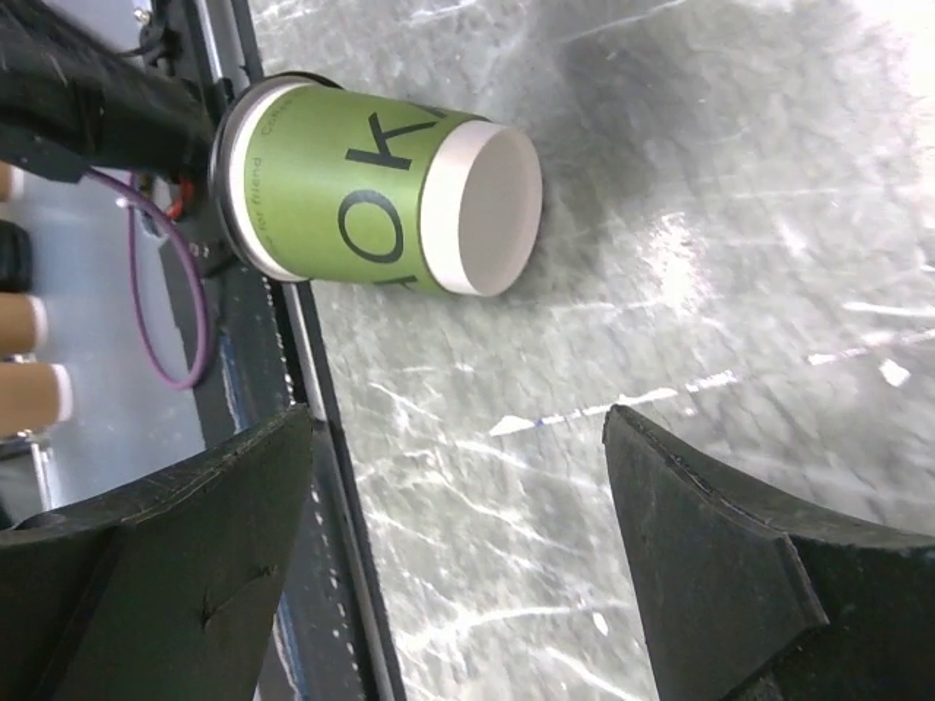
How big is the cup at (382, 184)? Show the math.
Actual span ≈ 13.0 cm
Edges: (212, 172), (540, 196)
Span in pixels = √((540 - 212)² + (196 - 172)²) = 329 px
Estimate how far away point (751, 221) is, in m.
0.187
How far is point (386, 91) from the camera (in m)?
0.285
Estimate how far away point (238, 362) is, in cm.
38.5
